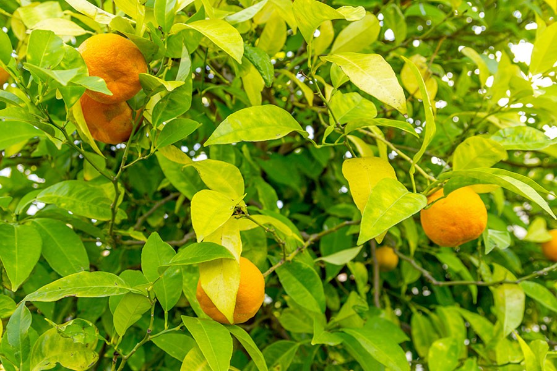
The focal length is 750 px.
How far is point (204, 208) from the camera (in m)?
0.710
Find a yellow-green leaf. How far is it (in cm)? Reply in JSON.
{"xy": [372, 76], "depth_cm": 70.9}
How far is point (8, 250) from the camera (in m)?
0.775
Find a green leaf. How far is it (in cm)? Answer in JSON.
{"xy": [427, 114], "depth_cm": 71.4}
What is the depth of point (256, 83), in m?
0.874
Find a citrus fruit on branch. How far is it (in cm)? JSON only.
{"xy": [114, 65], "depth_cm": 70.5}
